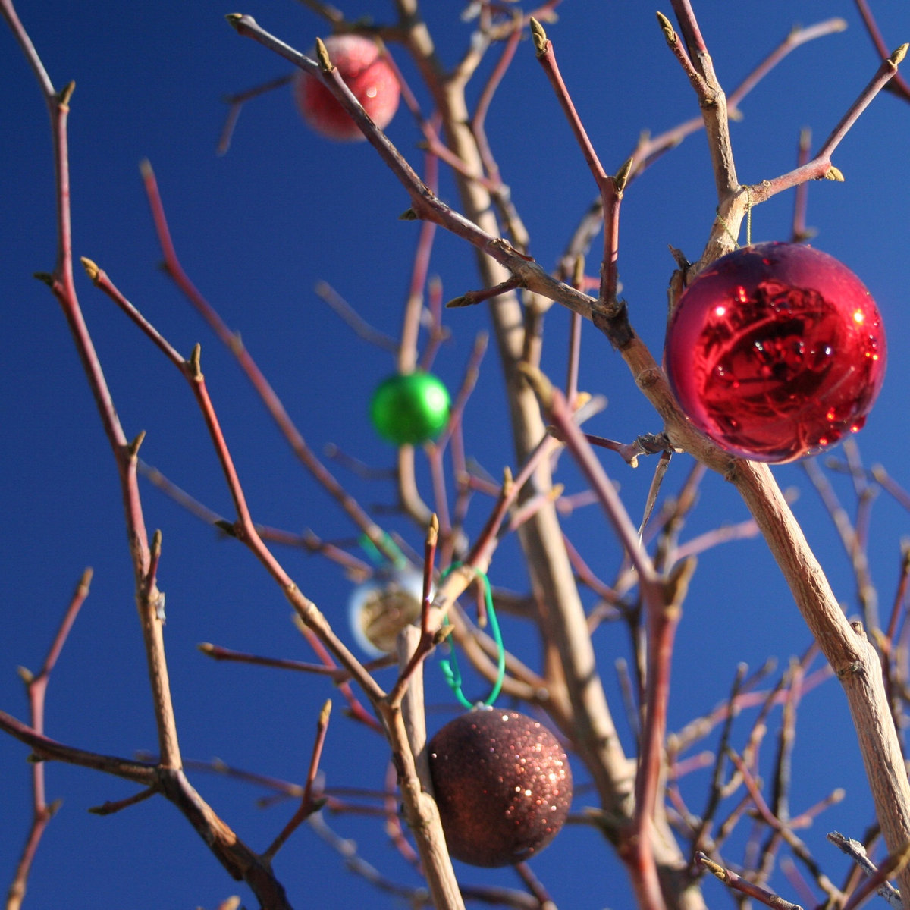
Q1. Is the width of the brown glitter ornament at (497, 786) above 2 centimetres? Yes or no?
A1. Yes

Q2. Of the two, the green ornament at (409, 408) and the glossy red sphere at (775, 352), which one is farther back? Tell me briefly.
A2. The green ornament is further away.

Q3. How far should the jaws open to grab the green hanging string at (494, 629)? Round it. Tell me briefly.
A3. Looks like 2 centimetres.

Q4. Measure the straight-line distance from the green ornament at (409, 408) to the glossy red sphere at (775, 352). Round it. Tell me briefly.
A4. About 47 centimetres apart.

